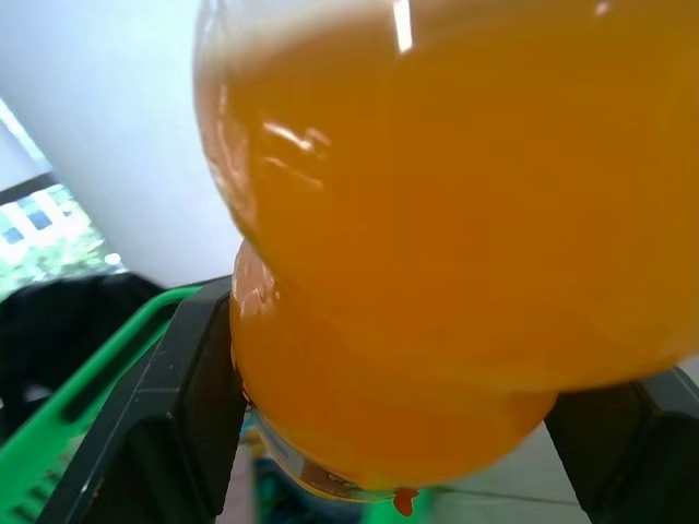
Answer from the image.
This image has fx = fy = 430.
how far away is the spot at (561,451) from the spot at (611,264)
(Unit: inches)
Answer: The direct distance between the spot at (611,264) and the spot at (561,451) works out to 1.6 in.
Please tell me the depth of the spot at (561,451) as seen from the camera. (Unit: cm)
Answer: The spot at (561,451) appears at a camera distance of 8.1 cm.
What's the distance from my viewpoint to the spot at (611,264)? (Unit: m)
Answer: In camera coordinates, the spot at (611,264) has a depth of 0.061 m.
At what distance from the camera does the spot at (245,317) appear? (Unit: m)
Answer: The spot at (245,317) lies at roughly 0.072 m from the camera.
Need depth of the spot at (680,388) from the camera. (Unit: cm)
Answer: From the viewpoint of this photo, the spot at (680,388) is 6.4 cm away.
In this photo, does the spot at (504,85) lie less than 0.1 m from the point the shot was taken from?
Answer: Yes.
